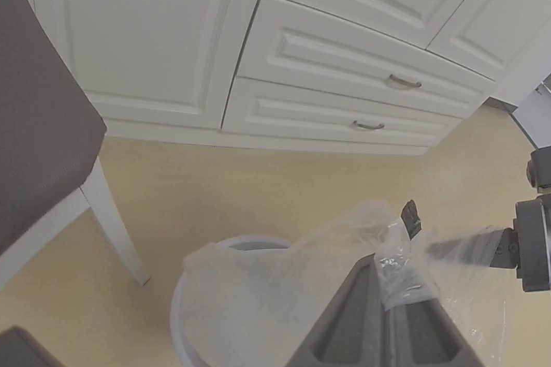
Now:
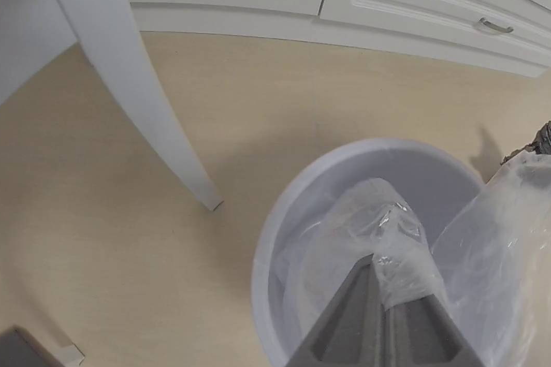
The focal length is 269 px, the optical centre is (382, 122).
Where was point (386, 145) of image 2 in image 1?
[247, 239]
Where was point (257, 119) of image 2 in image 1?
[174, 213]
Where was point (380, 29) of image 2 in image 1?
[272, 135]
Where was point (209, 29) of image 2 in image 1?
[136, 136]
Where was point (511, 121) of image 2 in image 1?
[393, 199]
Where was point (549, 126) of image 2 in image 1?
[411, 205]
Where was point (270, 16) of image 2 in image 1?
[183, 129]
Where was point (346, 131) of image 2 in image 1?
[244, 221]
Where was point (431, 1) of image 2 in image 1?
[308, 114]
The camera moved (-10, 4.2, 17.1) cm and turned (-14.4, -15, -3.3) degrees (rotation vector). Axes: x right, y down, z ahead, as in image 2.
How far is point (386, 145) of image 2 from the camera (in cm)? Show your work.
Match in image 1: (247, 239)
Lens distortion: too large to triangulate
Depth ~ 22.9 cm
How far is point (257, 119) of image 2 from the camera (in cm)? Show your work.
Match in image 1: (174, 213)
Lens distortion: too large to triangulate
Depth ~ 43.7 cm
